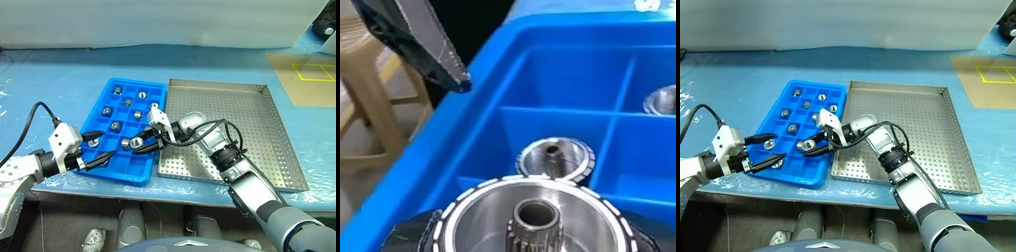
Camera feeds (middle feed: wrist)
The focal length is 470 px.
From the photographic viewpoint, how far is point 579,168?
0.20 metres

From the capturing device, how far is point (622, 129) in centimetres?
20.7

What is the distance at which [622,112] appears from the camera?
8.08 inches

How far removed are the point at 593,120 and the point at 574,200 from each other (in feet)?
0.41

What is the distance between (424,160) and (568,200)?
9.9 cm

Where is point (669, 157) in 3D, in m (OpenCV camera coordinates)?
(0.069, 0.014, 0.206)

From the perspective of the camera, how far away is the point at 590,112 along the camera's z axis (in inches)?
8.26

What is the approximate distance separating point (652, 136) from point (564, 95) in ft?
0.21

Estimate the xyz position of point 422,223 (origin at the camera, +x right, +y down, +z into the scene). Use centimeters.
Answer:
(-1.6, 1.8, 8.4)

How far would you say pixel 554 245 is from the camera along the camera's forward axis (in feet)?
0.25

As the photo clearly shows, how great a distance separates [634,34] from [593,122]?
0.05m

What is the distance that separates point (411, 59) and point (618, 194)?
0.389 ft

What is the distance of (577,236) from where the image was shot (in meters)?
0.09

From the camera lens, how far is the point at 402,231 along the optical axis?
8.1cm

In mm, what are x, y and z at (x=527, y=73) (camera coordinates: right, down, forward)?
(10, -27, 252)

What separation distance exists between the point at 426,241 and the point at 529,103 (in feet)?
0.58

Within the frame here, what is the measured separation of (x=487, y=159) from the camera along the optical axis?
0.21 m

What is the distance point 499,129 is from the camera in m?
0.22
